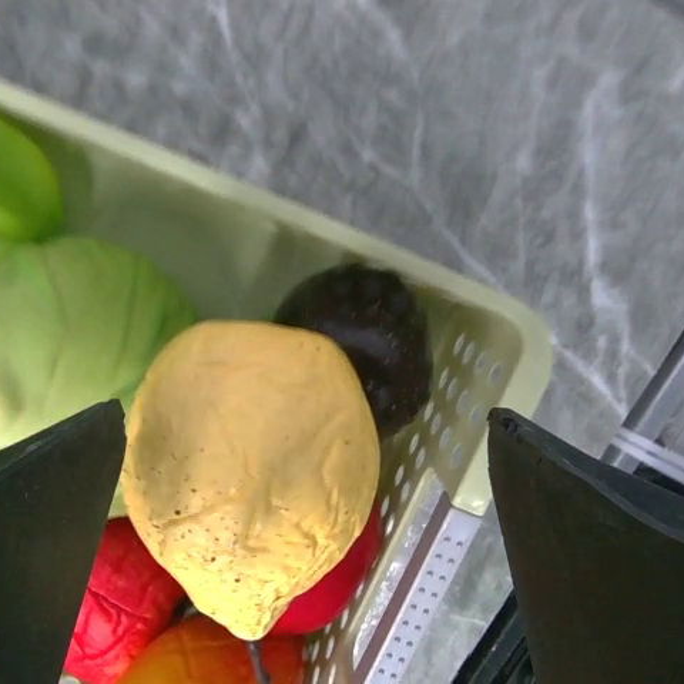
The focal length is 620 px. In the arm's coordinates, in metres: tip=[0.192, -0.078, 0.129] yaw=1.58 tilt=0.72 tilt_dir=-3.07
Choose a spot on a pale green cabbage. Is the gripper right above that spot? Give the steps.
Pale green cabbage: pixel (50, 335)
Where the gripper would land: (302, 413)
Gap right in the picture ≈ -0.081 m
Gap up in the picture ≈ 0.014 m
Picture right, in the arm's axes = (cos(yaw), sin(yaw)) = (cos(1.58), sin(1.58)) = (-0.009, 1.000)
Picture up, in the arm's axes = (-sin(yaw), cos(yaw)) = (-1.000, -0.009)
Move = gap right × picture right + gap up × picture up = -0.081 × (-0.009, 1.000) + 0.014 × (-1.000, -0.009) = (-0.013, -0.081) m
Goal = tip + move = (0.192, -0.078) + (-0.013, -0.081) = (0.179, -0.159) m
Length of the move = √((-0.013)² + (-0.081)²) = 0.082 m
Lined up (within 0.02 m)? 0.082 ≥ 0.02, so no
